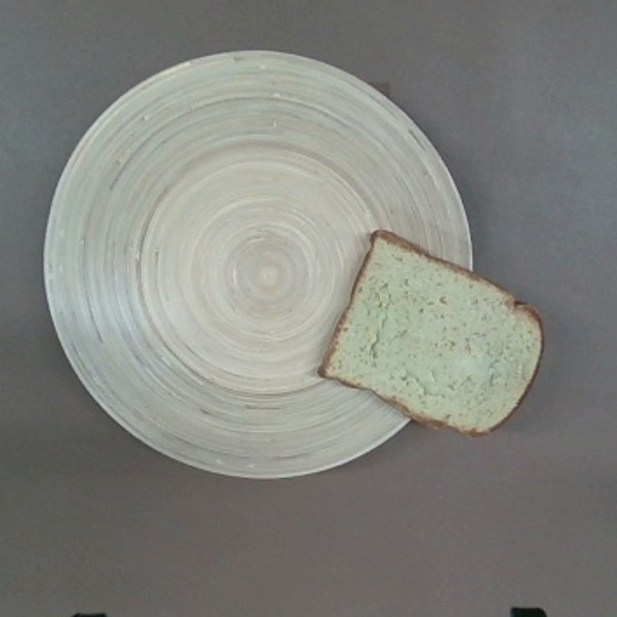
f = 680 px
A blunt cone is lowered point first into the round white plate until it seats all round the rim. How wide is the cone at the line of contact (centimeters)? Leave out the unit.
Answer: 28.4
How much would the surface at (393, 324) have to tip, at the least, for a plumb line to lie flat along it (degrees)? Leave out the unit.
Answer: 72
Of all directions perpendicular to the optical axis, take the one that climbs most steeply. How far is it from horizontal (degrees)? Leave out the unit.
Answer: 5
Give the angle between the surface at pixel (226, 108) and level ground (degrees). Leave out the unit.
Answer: 18
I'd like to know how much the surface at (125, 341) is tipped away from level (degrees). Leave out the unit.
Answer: 16
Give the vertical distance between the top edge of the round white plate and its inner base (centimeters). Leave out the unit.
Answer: 2.5
